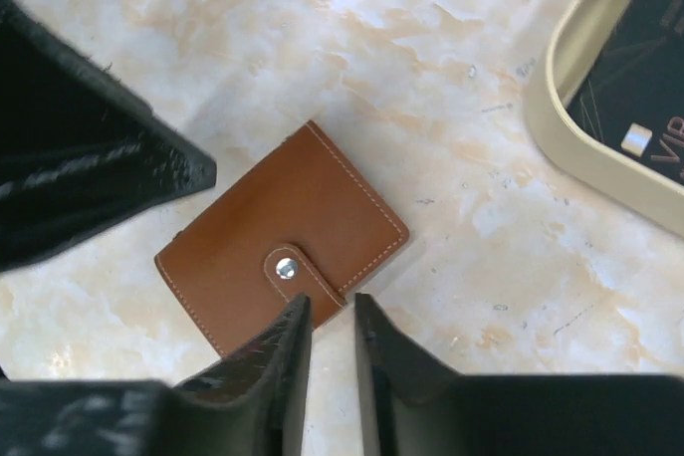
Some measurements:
To centre the credit cards @ column 665, row 100 in the photo, should the camera be panned right or left? right
If the photo were rotated a quarter turn counterclockwise, would the credit cards @ column 665, row 100 end up nearer the top or bottom? top
Sliding the tan tray @ column 610, row 179 straight sideways out of the frame, which way is the shorter trip, left or right? right
